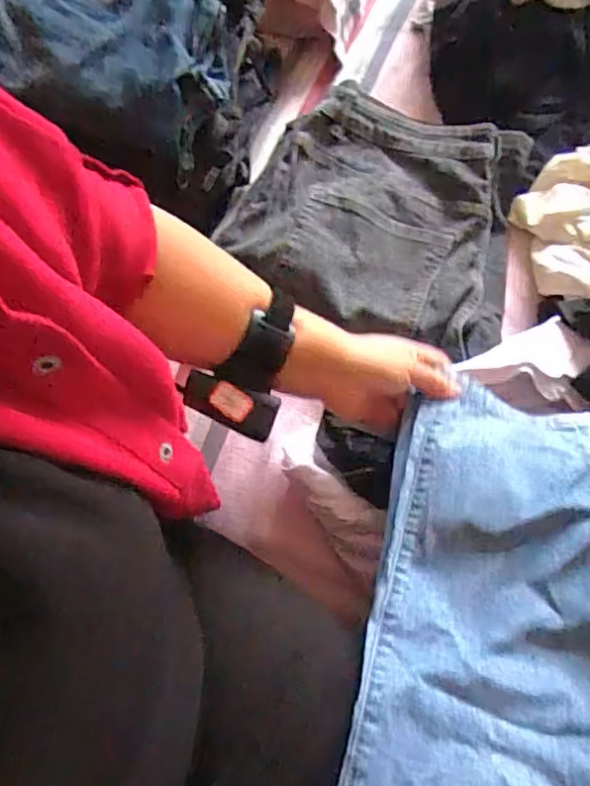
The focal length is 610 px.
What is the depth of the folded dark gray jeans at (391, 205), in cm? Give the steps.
Endpoints: (211, 235), (500, 317)
Real size ≈ 31.9 cm
Apparent size = sqrt((500 - 211)^2 + (317 - 235)^2) = 300 px
Depth = focal length * real size / apparent size = 610 * 31.9 / 300 = 64.9 cm
